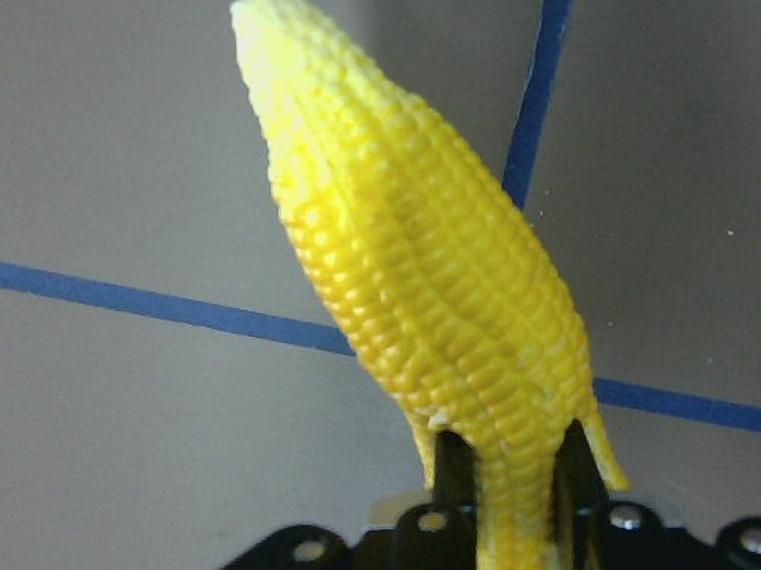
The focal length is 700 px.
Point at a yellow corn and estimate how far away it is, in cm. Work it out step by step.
Location: (447, 298)
Endpoints: (333, 318), (517, 212)
Size in pixels = √((517 − 333)² + (318 − 212)²) = 212 px
Real size ≈ 4.8 cm
Depth = focal length × real size / size in pixels = 700 × 4.8 / 212 = 15.8 cm
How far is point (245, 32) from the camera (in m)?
0.155
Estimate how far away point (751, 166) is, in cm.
27.6
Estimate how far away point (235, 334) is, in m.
0.287
